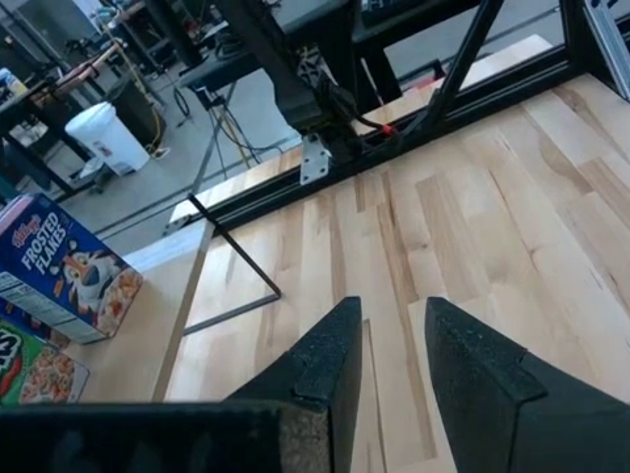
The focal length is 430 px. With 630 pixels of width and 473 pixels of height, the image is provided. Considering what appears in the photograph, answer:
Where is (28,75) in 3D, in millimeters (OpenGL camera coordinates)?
(-2571, 1449, -4073)

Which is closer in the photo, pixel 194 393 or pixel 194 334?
pixel 194 393

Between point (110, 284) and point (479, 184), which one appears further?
point (479, 184)

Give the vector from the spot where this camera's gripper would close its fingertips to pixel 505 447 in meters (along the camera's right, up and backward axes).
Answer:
(0.007, -0.011, 0.049)

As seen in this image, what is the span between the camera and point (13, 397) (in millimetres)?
317

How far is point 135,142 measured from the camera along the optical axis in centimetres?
418.5

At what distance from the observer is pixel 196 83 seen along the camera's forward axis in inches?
42.04

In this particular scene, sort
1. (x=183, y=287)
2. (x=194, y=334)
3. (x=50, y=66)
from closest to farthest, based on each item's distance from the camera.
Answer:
(x=183, y=287) < (x=194, y=334) < (x=50, y=66)

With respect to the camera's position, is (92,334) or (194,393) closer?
(92,334)

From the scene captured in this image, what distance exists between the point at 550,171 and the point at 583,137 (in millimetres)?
65

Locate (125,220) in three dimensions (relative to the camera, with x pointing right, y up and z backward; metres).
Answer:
(-1.498, 0.130, -3.528)

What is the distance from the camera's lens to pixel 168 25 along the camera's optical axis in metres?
1.061

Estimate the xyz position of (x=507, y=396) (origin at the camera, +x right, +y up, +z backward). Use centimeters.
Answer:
(2.8, -2.3, -5.9)

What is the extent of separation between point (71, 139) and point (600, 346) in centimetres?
489.6

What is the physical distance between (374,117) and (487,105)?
215 mm

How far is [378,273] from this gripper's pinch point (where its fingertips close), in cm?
39.1

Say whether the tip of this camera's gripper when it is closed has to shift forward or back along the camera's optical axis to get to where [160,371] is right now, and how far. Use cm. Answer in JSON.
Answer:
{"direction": "forward", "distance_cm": 22.4}

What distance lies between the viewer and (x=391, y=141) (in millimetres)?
636

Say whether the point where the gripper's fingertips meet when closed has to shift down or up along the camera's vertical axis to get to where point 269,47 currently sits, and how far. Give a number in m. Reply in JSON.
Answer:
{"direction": "up", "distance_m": 0.252}

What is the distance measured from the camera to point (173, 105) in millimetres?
5126

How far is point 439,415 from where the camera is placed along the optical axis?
345 mm

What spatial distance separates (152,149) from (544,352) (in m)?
4.601

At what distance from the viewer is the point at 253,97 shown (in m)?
3.703

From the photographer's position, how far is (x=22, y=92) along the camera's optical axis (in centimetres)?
391.9

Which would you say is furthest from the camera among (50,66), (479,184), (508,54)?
(50,66)

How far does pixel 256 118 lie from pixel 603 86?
302.1 cm

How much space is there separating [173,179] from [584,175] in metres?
3.537
